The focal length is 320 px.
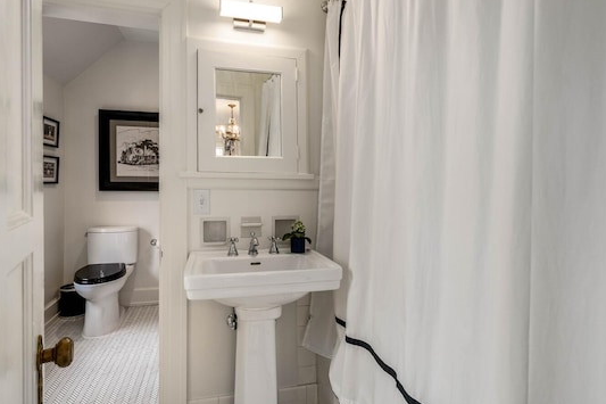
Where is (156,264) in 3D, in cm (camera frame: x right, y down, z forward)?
(-144, 61, 307)

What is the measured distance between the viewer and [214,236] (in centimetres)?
162

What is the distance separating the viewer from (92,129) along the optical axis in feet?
9.42

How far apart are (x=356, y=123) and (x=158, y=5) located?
113cm

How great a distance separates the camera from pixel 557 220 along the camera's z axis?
1.85ft

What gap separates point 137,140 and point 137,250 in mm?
1051

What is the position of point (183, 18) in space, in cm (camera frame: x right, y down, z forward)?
(-59, -90, 152)

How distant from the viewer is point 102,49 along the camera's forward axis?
2761 mm

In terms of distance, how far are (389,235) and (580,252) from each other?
573 millimetres

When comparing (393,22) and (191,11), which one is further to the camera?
(191,11)

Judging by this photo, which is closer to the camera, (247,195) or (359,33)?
(359,33)

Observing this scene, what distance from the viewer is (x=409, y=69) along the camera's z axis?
3.19 feet

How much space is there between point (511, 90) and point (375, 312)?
2.68 ft

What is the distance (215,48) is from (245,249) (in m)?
1.03

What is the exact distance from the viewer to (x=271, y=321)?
1410 millimetres

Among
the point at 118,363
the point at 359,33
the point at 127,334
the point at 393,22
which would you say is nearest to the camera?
the point at 393,22

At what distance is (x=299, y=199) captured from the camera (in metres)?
1.75

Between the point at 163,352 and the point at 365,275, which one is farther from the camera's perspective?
the point at 163,352

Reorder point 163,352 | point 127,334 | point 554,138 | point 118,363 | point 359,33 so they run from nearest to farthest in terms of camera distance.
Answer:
point 554,138 → point 359,33 → point 163,352 → point 118,363 → point 127,334

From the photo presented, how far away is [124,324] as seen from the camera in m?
2.68

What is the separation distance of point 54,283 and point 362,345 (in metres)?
2.80

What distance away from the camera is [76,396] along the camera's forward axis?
177cm

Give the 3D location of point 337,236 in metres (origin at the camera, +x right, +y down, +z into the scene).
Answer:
(0.16, 0.16, 1.53)
